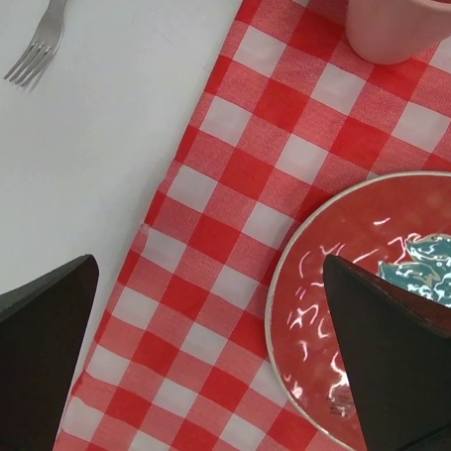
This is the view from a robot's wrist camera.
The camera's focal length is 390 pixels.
Someone named the side of the pink cup at pixel (398,17) that the fork at pixel (44,45) is on and got it wrong. Which side did they name, right or left?
right
In an upside-down mirrored copy of this picture, flipped only top to bottom, which half holds the fork at pixel (44,45): left or right?
left
During a left-to-right gripper sweep in the camera's view, is the pink cup at pixel (398,17) reached after or before the gripper's present spot?
after
A helper must lay a rope straight from the camera to one object. Which requires the shortest rope, the pink cup at pixel (398,17) or the fork at pixel (44,45)?
the pink cup
